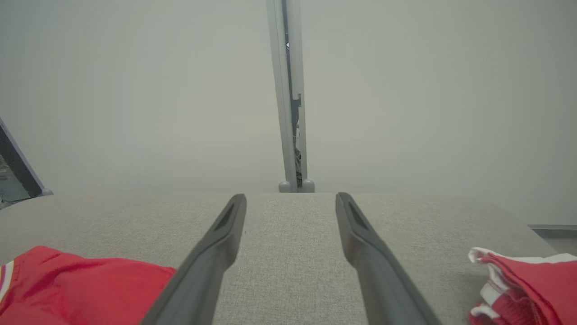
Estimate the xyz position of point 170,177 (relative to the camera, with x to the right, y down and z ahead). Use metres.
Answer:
(-0.402, -0.007, 0.759)

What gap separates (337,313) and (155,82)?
71.7cm

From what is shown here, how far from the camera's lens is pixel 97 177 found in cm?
79.5

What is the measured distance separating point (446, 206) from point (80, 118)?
101.6 cm

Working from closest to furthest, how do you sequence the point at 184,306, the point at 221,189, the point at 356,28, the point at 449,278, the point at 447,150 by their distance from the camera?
the point at 184,306 → the point at 449,278 → the point at 356,28 → the point at 447,150 → the point at 221,189

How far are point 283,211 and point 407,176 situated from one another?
19.01 inches

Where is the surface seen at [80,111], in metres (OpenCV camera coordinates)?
(-0.657, -0.216, 0.686)

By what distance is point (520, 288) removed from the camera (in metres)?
0.155

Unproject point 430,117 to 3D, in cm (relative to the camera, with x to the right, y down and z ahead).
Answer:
(38.0, -16.4, 57.6)

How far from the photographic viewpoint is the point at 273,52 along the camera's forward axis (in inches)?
22.05

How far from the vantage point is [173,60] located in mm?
594

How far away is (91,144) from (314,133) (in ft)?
2.459

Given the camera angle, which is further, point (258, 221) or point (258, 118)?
point (258, 118)

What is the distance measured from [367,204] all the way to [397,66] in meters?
0.386

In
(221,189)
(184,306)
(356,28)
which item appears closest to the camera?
(184,306)

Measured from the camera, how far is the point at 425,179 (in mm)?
661

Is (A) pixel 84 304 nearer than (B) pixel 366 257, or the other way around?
(B) pixel 366 257

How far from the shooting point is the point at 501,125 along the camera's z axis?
0.556 meters

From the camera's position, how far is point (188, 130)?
0.678 metres

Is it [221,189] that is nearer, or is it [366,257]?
[366,257]

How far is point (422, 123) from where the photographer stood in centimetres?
58.7

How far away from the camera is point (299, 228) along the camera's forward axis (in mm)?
320

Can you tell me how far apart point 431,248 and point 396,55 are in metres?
0.470
